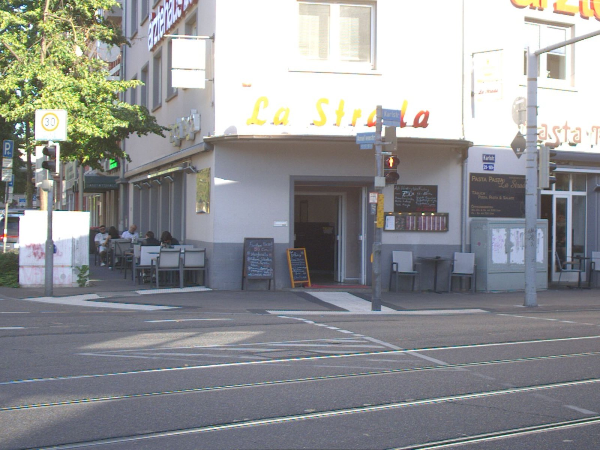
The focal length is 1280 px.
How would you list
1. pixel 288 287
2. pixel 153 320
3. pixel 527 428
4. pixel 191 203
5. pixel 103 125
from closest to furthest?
pixel 527 428, pixel 153 320, pixel 288 287, pixel 103 125, pixel 191 203

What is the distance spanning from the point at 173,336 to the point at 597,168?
17343mm

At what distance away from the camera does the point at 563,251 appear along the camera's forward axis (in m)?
30.7

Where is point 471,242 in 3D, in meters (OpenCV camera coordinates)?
(3.82, 0.39, 28.56)

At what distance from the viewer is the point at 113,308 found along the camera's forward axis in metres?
22.8

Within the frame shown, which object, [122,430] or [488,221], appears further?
[488,221]

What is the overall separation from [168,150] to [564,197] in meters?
11.8

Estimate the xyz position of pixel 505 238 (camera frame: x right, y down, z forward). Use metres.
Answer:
(4.56, 0.30, 28.53)

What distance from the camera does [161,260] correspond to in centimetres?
2915

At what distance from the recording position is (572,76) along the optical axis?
31.2 m

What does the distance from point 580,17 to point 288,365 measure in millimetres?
19921

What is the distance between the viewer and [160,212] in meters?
38.2

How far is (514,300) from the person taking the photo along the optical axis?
2667 centimetres

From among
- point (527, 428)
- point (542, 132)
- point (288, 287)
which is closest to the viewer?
point (527, 428)

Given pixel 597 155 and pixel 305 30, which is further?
pixel 597 155

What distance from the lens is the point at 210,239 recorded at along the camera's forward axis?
28.9 metres

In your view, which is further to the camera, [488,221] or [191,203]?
[191,203]

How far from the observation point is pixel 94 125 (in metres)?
29.4

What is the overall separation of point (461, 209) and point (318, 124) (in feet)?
12.2

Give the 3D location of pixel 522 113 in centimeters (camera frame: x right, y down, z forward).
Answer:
(514, -255, 2961)

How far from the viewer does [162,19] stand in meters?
37.8

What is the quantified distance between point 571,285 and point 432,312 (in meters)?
8.25

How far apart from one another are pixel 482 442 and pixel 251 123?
62.8ft
